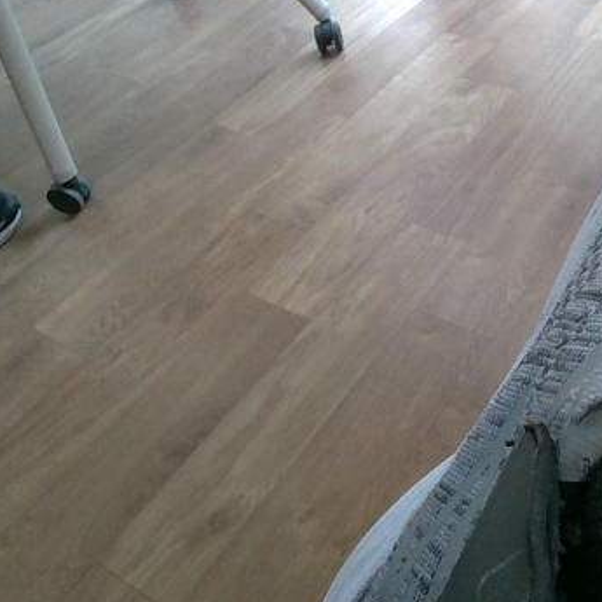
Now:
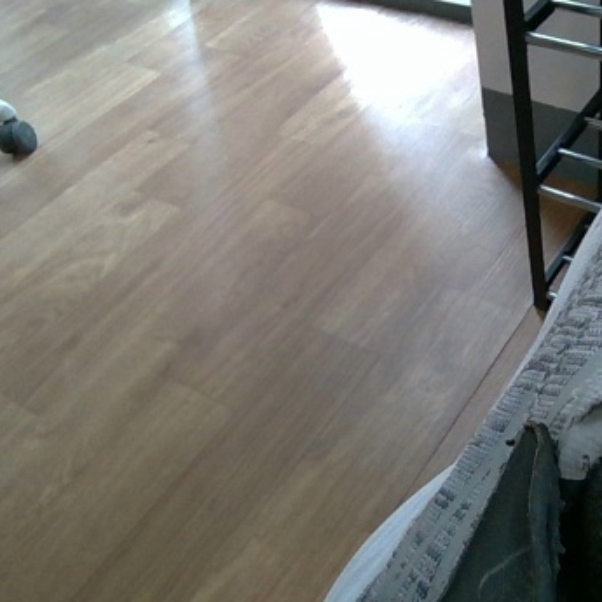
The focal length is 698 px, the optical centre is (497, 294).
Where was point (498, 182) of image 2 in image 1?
hidden
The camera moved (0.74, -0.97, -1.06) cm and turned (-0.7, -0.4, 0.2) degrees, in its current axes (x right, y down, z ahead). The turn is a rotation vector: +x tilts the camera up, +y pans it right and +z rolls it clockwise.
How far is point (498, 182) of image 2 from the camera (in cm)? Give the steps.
In image 1: hidden, so can't triangulate
Estimated depth ~ 119.0 cm
